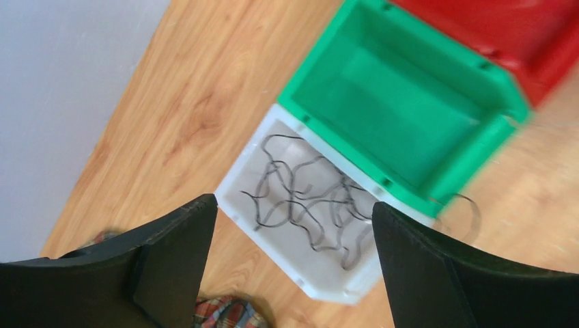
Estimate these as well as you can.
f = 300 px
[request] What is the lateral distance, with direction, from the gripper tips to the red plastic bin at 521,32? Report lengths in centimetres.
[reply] right: 20.5
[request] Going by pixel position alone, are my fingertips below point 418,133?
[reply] yes
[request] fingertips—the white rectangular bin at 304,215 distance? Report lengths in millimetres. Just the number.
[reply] 200
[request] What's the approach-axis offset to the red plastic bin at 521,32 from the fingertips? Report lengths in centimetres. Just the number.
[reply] 18.7
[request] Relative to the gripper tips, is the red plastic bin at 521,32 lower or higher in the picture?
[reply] higher
